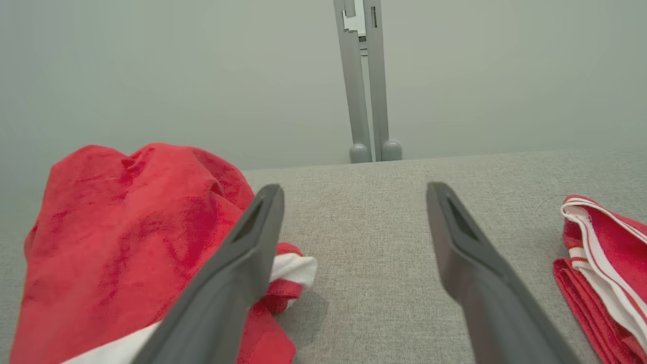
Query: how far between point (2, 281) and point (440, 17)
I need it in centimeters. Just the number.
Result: 67.9
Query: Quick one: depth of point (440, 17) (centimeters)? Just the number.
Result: 59.9
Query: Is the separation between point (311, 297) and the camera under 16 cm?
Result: no
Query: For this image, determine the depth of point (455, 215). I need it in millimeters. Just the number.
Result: 94
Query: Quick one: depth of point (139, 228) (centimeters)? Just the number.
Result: 18.5
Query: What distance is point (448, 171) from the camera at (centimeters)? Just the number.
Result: 39.6
